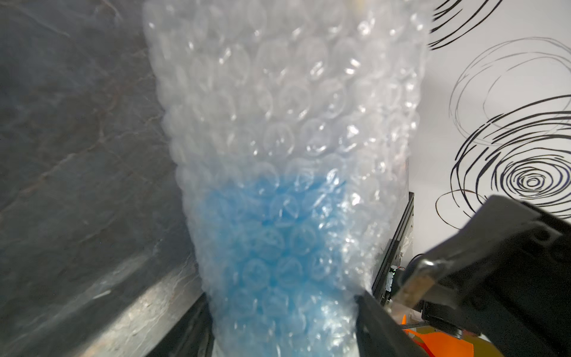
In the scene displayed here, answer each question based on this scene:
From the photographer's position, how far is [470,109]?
47.0 centimetres

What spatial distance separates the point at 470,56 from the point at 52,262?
67.0 centimetres

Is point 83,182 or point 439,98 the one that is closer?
point 83,182

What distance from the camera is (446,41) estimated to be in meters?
0.44

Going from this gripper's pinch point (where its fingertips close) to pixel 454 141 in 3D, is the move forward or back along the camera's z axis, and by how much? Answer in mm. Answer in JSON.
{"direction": "forward", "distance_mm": 414}

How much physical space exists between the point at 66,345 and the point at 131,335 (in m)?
0.02

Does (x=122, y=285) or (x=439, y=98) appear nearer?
(x=122, y=285)

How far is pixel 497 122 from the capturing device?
45.6cm

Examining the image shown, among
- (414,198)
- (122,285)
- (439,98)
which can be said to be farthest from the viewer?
(414,198)

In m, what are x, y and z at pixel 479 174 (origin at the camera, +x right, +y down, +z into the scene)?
(0.505, -0.012, 0.512)

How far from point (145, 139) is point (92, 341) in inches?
3.26

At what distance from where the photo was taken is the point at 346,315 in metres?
0.08

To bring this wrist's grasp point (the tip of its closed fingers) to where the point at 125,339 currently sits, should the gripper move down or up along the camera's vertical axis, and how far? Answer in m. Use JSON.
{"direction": "down", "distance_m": 0.019}

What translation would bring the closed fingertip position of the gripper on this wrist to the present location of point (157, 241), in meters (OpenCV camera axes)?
(-0.062, -0.022, 0.003)

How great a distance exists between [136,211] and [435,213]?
2.491 ft

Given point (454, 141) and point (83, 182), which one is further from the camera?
point (454, 141)

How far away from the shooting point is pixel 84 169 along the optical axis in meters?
0.08

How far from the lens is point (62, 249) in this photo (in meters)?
0.07

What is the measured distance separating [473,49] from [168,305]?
65.2 centimetres

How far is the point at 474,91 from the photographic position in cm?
45.4

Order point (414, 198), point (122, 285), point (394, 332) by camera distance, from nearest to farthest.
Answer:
point (394, 332)
point (122, 285)
point (414, 198)

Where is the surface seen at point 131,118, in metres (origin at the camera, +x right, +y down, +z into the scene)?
(-0.066, -0.025, 0.086)

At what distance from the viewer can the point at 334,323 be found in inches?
3.12

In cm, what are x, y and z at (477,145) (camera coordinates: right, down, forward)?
(47.7, -7.9, 49.0)

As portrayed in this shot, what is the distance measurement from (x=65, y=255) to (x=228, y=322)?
66mm

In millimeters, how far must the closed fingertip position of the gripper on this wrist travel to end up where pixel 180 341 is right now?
46

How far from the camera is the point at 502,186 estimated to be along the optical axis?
0.50 meters
